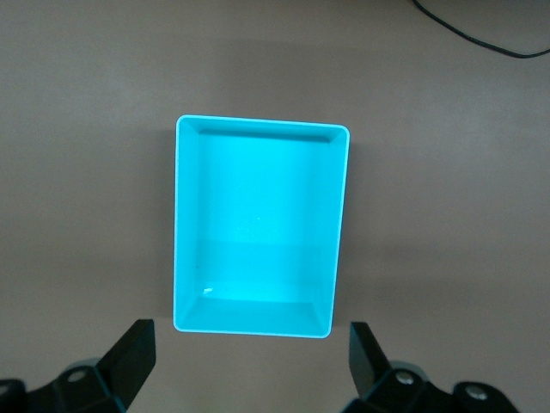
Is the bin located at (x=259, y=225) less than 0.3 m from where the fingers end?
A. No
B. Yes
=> A
